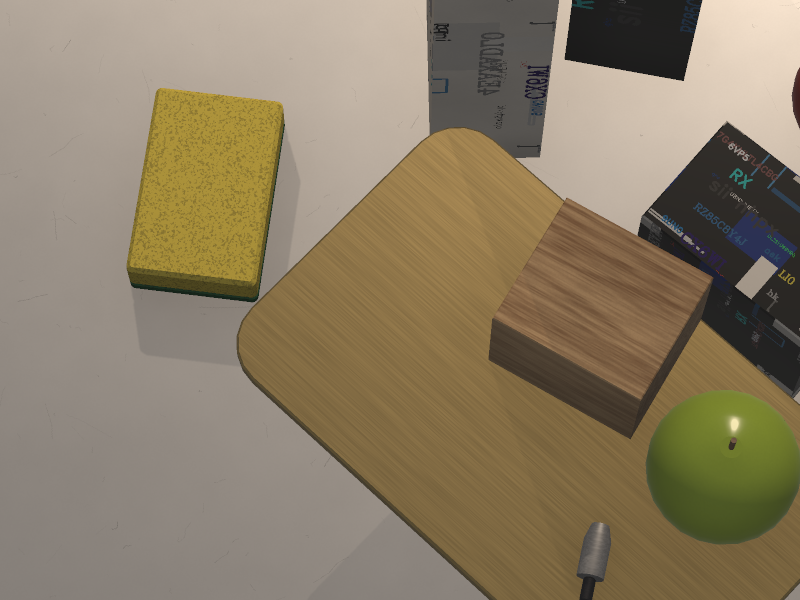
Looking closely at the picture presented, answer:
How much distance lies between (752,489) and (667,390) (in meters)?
0.088

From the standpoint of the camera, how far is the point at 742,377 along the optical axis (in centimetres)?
127.1

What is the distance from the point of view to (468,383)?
127.0 cm

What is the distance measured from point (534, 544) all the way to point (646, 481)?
0.057 m

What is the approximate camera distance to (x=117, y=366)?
1.355 meters

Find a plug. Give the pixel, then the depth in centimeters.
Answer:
[593, 558], 123.1 centimeters

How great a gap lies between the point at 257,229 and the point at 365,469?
152 mm

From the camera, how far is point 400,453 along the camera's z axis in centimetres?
125.9

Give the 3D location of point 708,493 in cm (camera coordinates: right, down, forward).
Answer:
(12.8, 8.0, 119.6)

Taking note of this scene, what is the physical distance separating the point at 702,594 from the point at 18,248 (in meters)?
0.373

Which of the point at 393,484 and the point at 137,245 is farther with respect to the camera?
the point at 137,245

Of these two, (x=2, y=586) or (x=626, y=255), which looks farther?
(x=2, y=586)

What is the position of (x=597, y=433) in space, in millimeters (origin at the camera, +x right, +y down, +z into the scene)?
(87, 59, 1262)

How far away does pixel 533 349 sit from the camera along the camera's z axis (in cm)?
122.6

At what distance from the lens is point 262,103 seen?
137.2cm

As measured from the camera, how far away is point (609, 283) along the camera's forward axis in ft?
4.017

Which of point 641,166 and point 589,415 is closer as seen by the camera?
point 589,415

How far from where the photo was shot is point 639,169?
1.388 metres
